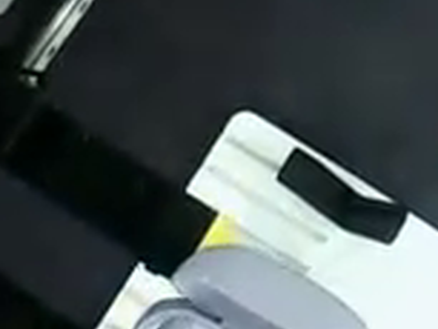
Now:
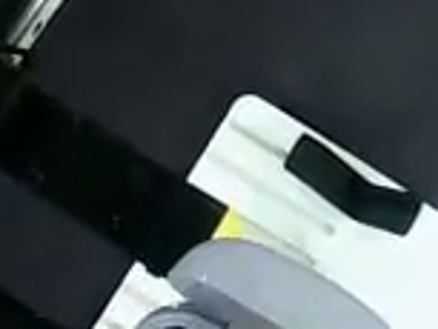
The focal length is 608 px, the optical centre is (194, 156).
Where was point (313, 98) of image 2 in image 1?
[307, 115]
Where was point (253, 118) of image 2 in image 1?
[248, 134]
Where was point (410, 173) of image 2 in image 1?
[398, 185]
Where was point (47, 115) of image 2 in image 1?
[59, 131]
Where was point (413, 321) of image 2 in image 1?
[397, 325]
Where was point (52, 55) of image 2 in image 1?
[64, 73]
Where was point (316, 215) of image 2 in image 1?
[307, 225]
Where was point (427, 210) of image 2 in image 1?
[414, 220]
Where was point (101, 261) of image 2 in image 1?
[107, 262]
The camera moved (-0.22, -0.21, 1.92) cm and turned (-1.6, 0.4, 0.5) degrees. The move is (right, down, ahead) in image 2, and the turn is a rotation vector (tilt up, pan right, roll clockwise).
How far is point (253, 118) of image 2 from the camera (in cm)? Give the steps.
Same point in image 1: (248, 134)
Lens distortion: small
With the camera's turn undone = (248, 134) rotated by (1.6, -0.4, -0.5) degrees = (244, 117)
Disparity in x = 244 - 253 = -9 px, too small to triangulate
Depth ~ 31.3 cm
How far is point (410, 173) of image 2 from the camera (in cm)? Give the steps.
Same point in image 1: (398, 185)
Lens distortion: too large to triangulate
Depth ~ 32.0 cm
